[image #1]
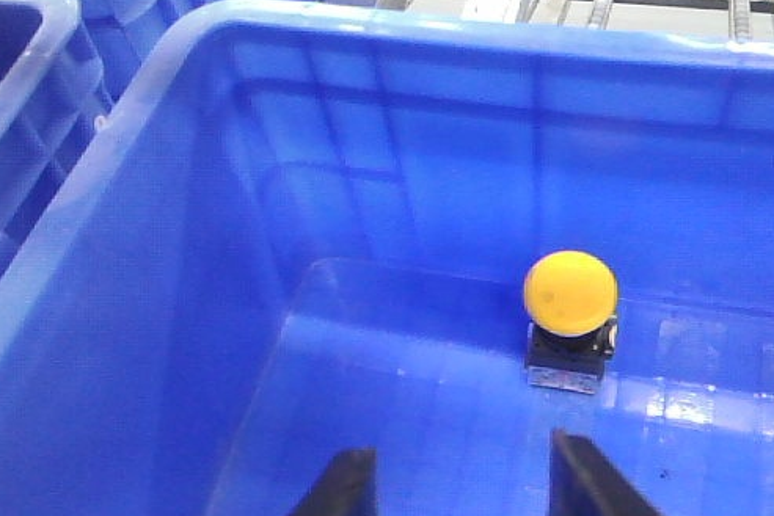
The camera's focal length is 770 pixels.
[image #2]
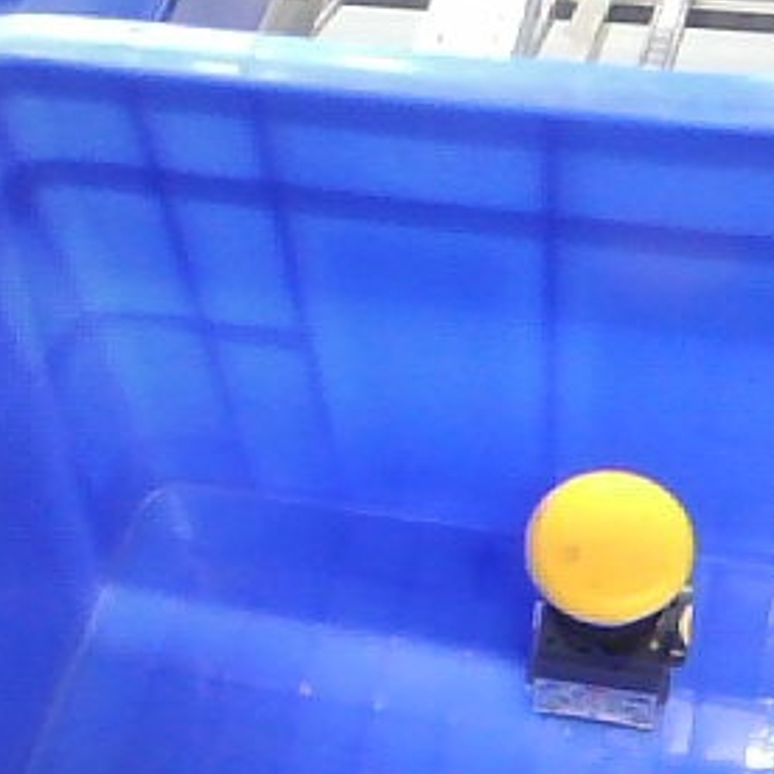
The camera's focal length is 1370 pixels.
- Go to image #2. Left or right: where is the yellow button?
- Right.
